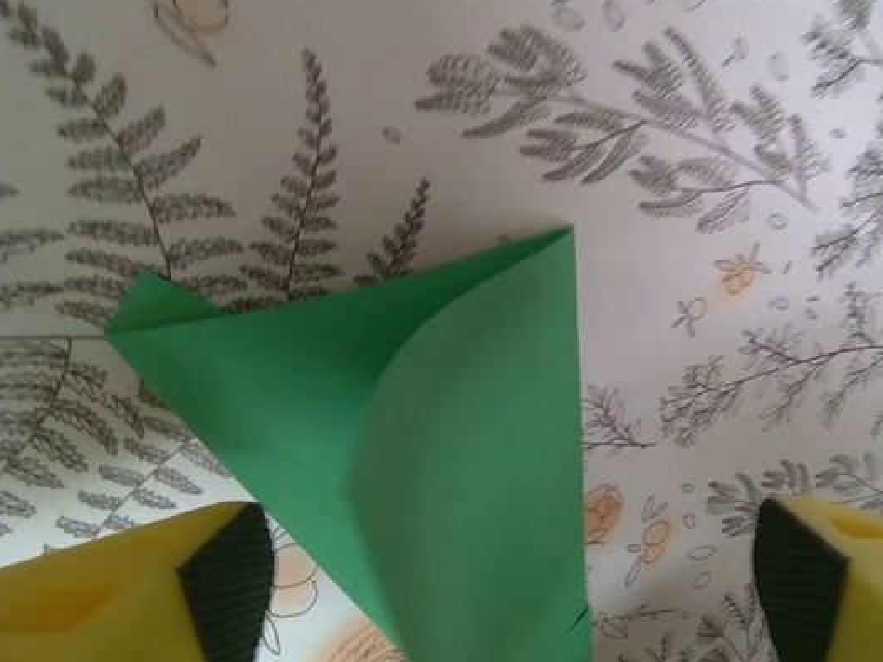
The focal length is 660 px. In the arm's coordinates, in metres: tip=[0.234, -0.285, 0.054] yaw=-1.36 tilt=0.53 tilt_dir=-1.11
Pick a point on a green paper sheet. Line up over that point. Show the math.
Green paper sheet: pixel (398, 417)
Where the gripper would land: (426, 431)
Gap right in the picture ≈ -0.005 m
Gap up in the picture ≈ 0.004 m
Picture right, in the arm's axes = (cos(yaw), sin(yaw)) = (cos(-1.36), sin(-1.36)) = (0.209, -0.978)
Picture up, in the arm's axes = (-sin(yaw), cos(yaw)) = (0.978, 0.209)
Move = gap right × picture right + gap up × picture up = -0.005 × (0.209, -0.978) + 0.004 × (0.978, 0.209) = (0.003, 0.006) m
New position = tip + move = (0.234, -0.285) + (0.003, 0.006) = (0.237, -0.279) m
Distance to move = √(0.003² + 0.006²) = 0.007 m
Lined up already (within 0.02 m)? 0.007 < 0.02, so yes
